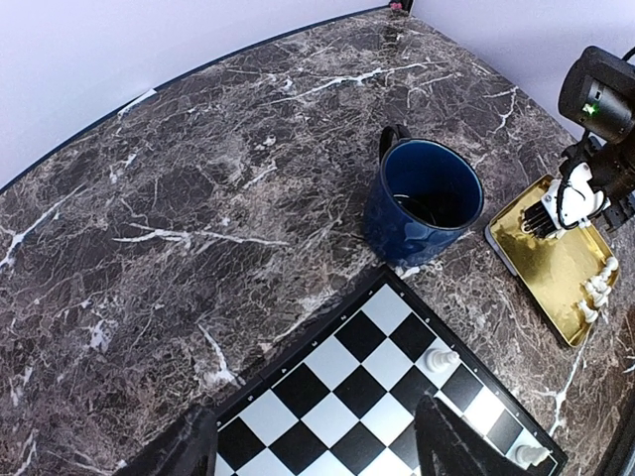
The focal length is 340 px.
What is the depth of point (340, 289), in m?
0.295
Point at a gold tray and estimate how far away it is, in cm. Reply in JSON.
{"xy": [554, 268], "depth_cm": 32.4}
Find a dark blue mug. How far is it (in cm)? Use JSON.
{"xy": [427, 192], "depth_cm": 31.6}
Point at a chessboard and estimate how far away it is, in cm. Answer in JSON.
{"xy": [329, 409], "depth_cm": 23.4}
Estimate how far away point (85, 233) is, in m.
0.292
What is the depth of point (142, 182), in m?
0.324
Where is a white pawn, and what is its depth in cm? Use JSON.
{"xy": [438, 359], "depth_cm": 24.8}
